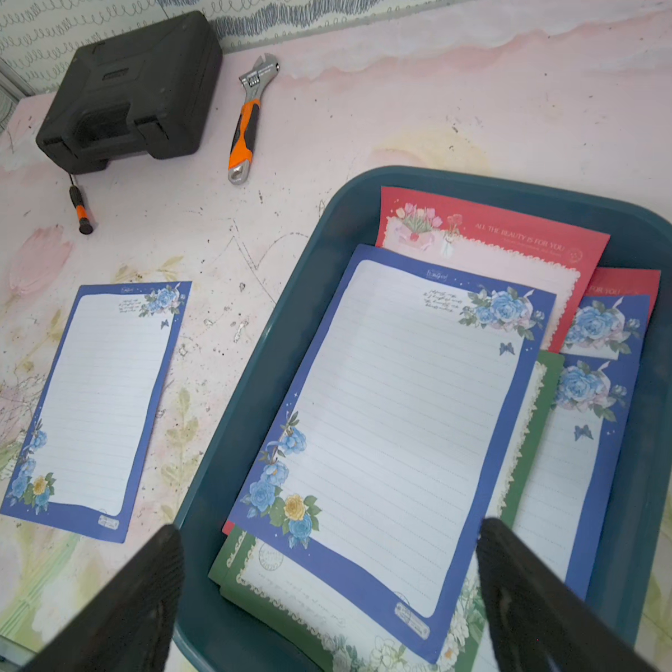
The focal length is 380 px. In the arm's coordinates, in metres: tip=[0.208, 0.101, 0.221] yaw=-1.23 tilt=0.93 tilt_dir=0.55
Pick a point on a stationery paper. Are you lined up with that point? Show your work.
Stationery paper: at (399, 419)
Where the gripper would land, going straight down: (402, 527)
Gap right in the image ~ 0.003 m
Gap up in the image ~ 0.071 m
Image right, in the arm's axes = (cos(yaw), sin(yaw)) = (cos(-1.23), sin(-1.23)) = (0.334, -0.942)
Image up, in the arm's axes = (-sin(yaw), cos(yaw)) = (0.942, 0.334)
Move = gap right * image right + gap up * image up = 0.003 * (0.334, -0.942) + 0.071 * (0.942, 0.334) = (0.068, 0.021) m
Target = tip + move = (0.208, 0.101) + (0.068, 0.021) = (0.276, 0.122) m
Length of the move = sqrt(0.068**2 + 0.021**2) = 0.071 m
Lined up (within 0.02 m)? 0.071 >= 0.02, so no
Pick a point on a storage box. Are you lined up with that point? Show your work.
Storage box: at (671, 349)
Where the gripper would land, going straight down: (402, 527)
Gap right in the image ~ 0.164 m
Gap up in the image ~ 0.087 m
Image right, in the arm's axes = (cos(yaw), sin(yaw)) = (cos(-1.23), sin(-1.23)) = (0.334, -0.942)
Image up, in the arm's axes = (-sin(yaw), cos(yaw)) = (0.942, 0.334)
Move = gap right * image right + gap up * image up = 0.164 * (0.334, -0.942) + 0.087 * (0.942, 0.334) = (0.137, -0.125) m
Target = tip + move = (0.208, 0.101) + (0.137, -0.125) = (0.345, -0.024) m
Length of the move = sqrt(0.137**2 + (-0.125)**2) = 0.185 m
Lined up (within 0.02 m)? 0.185 >= 0.02, so no
